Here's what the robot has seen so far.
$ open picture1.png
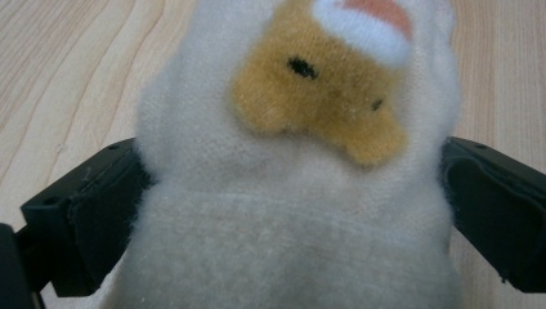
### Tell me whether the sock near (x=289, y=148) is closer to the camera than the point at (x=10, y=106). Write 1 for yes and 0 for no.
1

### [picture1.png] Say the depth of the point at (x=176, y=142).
6.8 cm

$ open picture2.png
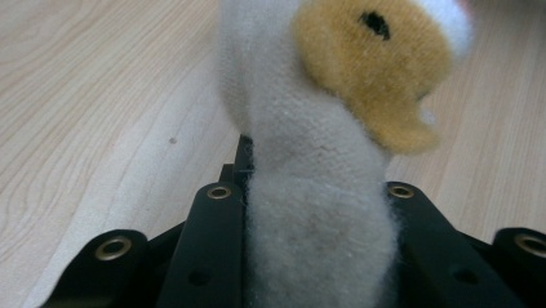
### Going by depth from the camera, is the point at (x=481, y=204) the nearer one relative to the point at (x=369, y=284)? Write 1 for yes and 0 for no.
0

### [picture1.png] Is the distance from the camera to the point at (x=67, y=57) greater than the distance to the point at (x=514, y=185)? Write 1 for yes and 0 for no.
1

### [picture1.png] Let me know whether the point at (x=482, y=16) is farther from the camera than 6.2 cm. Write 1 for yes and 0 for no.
1

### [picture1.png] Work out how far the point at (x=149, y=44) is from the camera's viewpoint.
12.0 cm

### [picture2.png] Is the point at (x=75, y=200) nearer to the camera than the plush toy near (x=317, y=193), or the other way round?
the plush toy near (x=317, y=193)

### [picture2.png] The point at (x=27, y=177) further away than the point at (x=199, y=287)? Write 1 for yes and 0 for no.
1

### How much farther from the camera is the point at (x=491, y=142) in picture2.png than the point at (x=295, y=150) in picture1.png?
12.7 cm

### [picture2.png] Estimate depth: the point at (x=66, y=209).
14.3 cm

